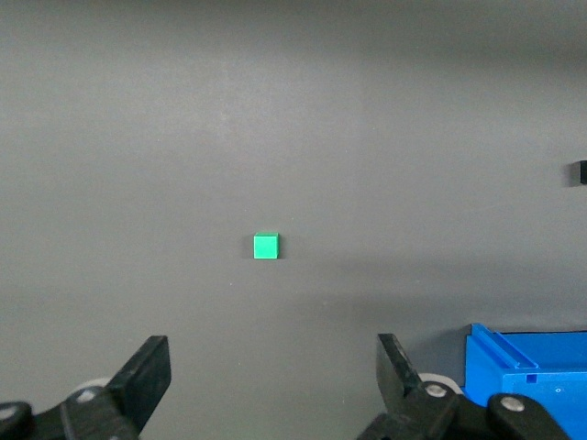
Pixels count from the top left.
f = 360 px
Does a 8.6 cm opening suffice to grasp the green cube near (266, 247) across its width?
Yep
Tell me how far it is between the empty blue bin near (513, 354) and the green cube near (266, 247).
384 mm or so.
